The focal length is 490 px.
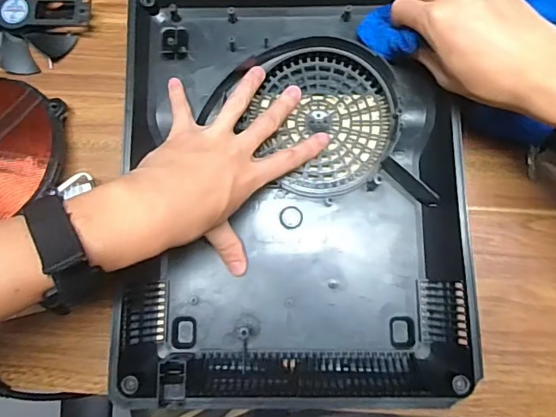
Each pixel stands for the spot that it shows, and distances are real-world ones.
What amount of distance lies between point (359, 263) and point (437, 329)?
80mm

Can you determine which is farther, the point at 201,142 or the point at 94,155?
the point at 94,155

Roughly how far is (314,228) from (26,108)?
0.279 m

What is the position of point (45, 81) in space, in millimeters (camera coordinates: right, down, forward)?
(-216, -118, 447)

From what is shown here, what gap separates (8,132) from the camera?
42.9 centimetres

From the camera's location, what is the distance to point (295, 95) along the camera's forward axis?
0.423 m

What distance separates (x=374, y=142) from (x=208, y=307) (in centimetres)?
20.0

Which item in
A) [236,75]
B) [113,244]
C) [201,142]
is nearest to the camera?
[113,244]

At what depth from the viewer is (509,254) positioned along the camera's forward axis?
430mm

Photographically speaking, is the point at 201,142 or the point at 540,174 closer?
the point at 201,142

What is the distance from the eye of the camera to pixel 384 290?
0.414 metres

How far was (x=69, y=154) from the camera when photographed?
0.441 meters

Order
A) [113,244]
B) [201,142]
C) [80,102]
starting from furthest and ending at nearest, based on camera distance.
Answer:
1. [80,102]
2. [201,142]
3. [113,244]

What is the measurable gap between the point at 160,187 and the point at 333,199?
163mm

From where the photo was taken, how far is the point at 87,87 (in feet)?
1.496

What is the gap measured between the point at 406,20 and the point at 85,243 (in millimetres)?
273

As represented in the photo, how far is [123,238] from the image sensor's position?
0.295m

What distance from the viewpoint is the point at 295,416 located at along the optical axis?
0.546 m

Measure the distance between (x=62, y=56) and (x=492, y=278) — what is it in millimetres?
441

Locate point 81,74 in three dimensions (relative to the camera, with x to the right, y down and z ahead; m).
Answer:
(-0.187, -0.128, 0.458)

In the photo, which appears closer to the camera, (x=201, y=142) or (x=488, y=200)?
(x=201, y=142)

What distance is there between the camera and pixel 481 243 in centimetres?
43.2

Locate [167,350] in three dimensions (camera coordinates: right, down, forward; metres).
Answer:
(-0.091, 0.116, 0.410)
